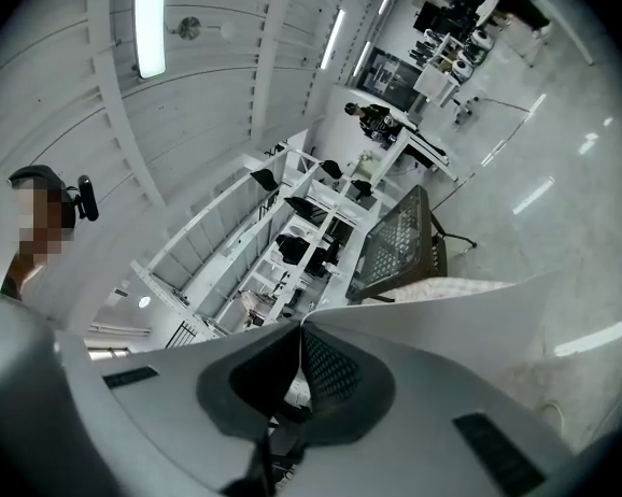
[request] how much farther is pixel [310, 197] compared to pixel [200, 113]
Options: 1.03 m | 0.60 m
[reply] 1.03 m
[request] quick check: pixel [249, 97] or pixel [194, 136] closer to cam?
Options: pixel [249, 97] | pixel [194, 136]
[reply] pixel [194, 136]
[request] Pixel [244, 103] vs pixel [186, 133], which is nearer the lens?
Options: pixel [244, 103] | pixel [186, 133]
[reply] pixel [186, 133]
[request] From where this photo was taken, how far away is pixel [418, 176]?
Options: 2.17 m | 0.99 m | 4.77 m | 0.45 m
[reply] 2.17 m
